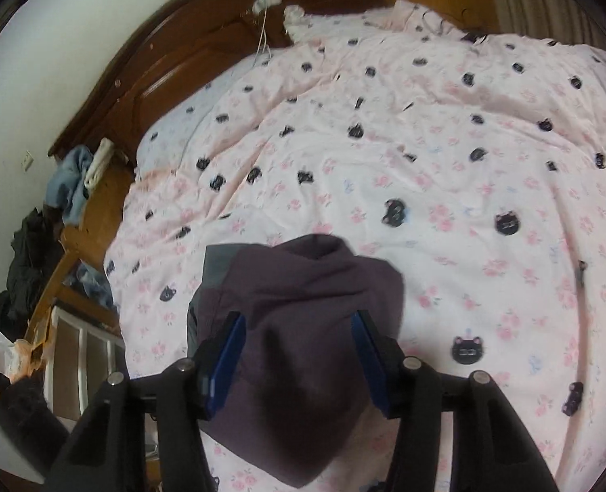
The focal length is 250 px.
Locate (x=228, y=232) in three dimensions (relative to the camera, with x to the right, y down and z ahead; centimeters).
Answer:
(-10.5, -2.0, 34.0)

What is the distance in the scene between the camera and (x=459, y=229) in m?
0.22

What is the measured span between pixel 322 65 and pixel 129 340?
0.76m

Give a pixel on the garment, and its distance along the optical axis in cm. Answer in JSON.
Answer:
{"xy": [305, 336], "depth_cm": 14.6}

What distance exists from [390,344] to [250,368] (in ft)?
0.31

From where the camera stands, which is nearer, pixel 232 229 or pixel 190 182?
pixel 232 229

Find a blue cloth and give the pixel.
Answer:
(73,182)

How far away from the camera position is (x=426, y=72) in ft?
1.17

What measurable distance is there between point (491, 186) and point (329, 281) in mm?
249

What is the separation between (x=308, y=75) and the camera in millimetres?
539

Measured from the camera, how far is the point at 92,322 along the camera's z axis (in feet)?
1.55

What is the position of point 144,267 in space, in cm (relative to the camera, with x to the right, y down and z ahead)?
(-26.2, 3.4, 34.8)

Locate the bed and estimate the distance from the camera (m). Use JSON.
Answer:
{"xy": [447, 190], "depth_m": 0.255}

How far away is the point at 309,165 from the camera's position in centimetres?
35.0

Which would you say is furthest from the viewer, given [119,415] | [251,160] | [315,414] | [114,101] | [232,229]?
[114,101]

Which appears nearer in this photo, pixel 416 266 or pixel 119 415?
pixel 119 415

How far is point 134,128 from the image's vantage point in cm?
71.4

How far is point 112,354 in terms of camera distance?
1.522 ft

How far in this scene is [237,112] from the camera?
0.49m

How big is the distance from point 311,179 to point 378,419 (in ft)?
0.97
